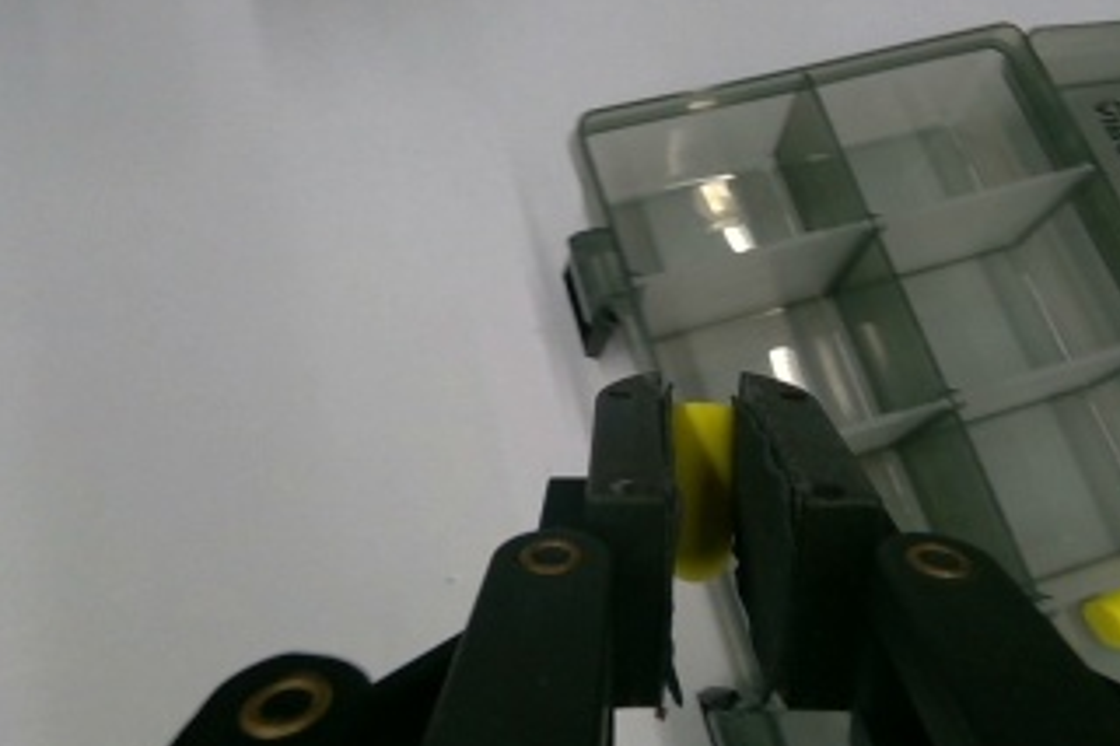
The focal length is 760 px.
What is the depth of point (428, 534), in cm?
20.3
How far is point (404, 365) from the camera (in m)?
0.217
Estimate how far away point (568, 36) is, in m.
0.257
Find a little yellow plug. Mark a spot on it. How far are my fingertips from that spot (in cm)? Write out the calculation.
Where the fingertips would meet: pixel (682, 422), depth: about 11.2 cm
Little yellow plug: pixel (701, 422), depth: about 9.0 cm
Forward = object depth - fingertip depth = 9.0 - 11.2 = -2.2 cm
Right of the fingertips: about 0.1 cm
Down from the fingertips: about -0.1 cm
Distance = sqrt(forward^2 + right^2 + down^2) = sqrt((-2.2)^2 + 0.1^2 + (-0.1)^2) = 2.2 cm
